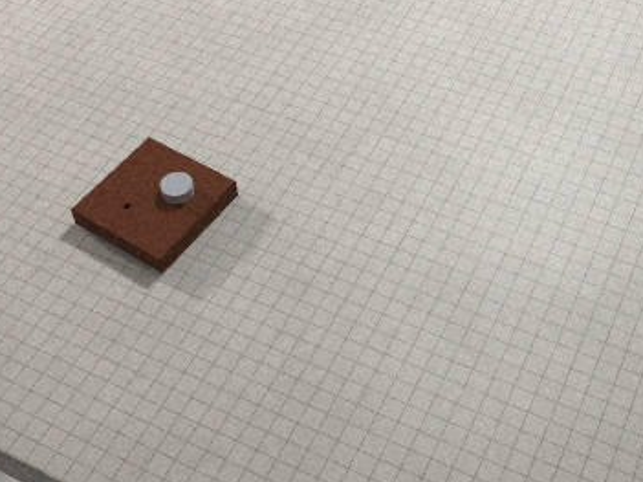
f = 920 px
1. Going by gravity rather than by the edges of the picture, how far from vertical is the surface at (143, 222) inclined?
About 90 degrees.
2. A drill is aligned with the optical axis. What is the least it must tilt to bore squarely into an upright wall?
About 51 degrees.
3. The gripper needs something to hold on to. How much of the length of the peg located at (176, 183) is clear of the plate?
About 0.7 centimetres.
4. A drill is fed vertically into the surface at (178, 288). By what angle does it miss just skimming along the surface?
About 90 degrees.
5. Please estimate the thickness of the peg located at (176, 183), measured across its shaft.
About 1.7 centimetres.
